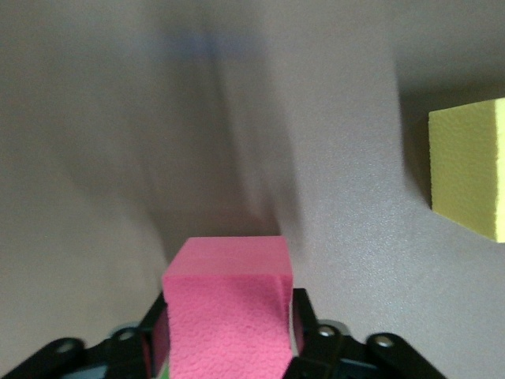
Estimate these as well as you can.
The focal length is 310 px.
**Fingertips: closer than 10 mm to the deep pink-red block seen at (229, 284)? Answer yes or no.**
No.

